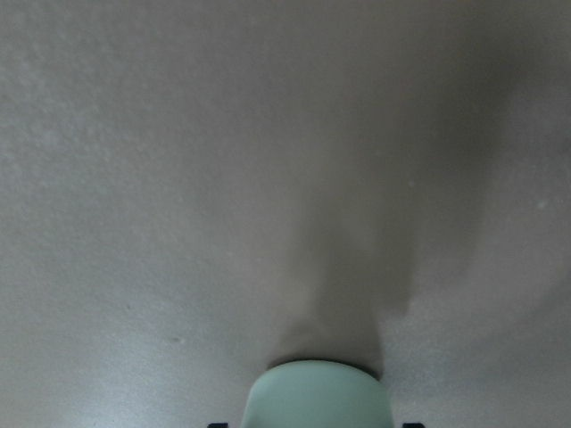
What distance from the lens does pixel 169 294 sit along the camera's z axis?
5.28 inches

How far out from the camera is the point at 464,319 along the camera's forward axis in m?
0.126

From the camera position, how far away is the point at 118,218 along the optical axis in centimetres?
10.8

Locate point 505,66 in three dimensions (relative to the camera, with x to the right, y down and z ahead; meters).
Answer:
(0.036, -0.024, 0.067)

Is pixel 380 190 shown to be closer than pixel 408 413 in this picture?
Yes

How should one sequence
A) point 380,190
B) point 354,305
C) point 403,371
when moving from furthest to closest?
point 403,371 > point 354,305 > point 380,190

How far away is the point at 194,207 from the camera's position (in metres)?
0.101

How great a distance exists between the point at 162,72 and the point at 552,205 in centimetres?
8.4

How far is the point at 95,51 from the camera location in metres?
0.073

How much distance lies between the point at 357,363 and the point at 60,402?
0.611 ft

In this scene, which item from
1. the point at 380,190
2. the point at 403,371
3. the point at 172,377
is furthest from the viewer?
the point at 172,377

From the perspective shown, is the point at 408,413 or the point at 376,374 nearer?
the point at 376,374

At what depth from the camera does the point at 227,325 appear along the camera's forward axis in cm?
14.6

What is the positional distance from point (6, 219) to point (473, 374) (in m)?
0.163

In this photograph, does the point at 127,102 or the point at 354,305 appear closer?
the point at 127,102

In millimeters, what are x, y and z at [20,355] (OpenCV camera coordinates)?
(-122, 64, 190)

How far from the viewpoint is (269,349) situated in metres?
0.157

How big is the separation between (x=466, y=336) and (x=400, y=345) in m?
0.022

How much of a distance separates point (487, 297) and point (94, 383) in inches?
7.47

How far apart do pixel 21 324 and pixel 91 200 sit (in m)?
0.095

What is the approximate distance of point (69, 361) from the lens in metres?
0.190

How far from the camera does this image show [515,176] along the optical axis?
84 millimetres

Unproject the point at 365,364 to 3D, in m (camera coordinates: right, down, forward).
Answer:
(0.030, 0.056, 0.157)
